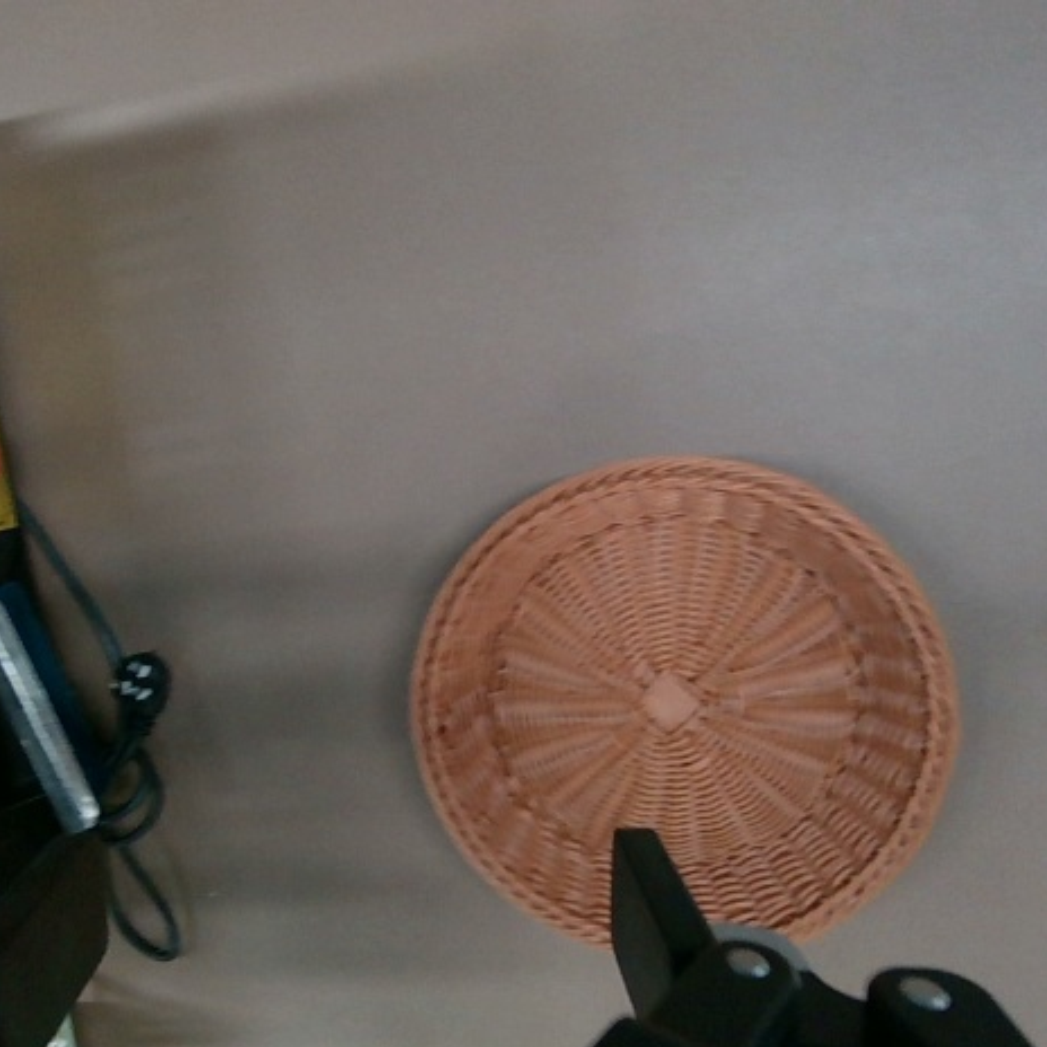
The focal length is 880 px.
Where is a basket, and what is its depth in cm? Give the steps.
Pixel: (680, 648)
Edges: (413, 705), (954, 693)
Size in pixels = √((954 - 413)² + (705 - 693)²) = 541 px
Real size ≈ 29.2 cm
Distance from the camera = focal length × real size / size in pixels = 880 × 29.2 / 541 = 47.5 cm
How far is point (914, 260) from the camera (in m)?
0.470
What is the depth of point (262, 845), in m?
0.607
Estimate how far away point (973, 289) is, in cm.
46.8
